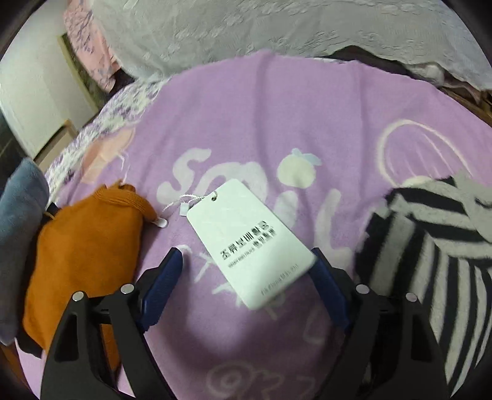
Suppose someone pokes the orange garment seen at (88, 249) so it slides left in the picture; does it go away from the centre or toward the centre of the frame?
Away from the centre.
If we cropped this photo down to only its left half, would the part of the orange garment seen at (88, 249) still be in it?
Yes.
